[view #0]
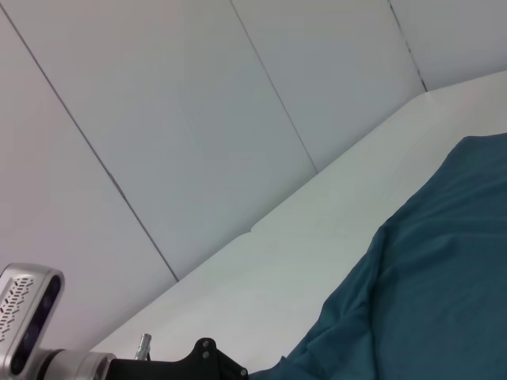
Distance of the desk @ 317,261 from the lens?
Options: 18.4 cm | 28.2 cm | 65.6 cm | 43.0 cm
65.6 cm
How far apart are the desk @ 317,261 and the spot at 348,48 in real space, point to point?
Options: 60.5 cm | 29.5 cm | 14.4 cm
60.5 cm
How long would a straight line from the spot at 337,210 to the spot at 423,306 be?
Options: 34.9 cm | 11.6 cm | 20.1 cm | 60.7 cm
34.9 cm
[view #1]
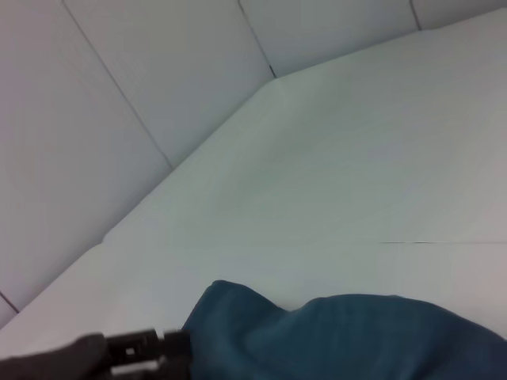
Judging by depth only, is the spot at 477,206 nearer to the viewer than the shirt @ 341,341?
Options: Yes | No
No
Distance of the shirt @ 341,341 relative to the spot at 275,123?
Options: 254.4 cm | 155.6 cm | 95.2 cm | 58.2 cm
58.2 cm
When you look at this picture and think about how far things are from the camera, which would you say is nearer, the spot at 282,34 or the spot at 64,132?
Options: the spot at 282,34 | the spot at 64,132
the spot at 64,132
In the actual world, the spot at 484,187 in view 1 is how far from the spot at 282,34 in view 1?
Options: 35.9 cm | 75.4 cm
75.4 cm
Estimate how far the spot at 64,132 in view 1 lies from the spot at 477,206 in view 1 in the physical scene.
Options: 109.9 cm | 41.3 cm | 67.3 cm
67.3 cm
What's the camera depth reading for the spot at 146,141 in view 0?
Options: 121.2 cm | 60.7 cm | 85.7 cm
85.7 cm
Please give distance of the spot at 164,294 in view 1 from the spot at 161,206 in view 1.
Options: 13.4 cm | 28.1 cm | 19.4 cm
28.1 cm
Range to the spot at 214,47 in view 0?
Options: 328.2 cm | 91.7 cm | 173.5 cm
91.7 cm
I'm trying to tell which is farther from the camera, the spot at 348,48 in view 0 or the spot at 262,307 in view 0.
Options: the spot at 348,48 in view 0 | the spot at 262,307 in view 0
the spot at 348,48 in view 0
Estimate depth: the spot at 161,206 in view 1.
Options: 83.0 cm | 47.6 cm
83.0 cm
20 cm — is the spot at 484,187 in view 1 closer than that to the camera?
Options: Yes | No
No
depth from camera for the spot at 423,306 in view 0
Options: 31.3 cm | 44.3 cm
44.3 cm
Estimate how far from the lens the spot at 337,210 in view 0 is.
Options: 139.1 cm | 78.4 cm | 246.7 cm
78.4 cm
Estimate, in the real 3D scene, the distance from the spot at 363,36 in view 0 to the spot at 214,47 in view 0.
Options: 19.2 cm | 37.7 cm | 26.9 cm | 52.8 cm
37.7 cm
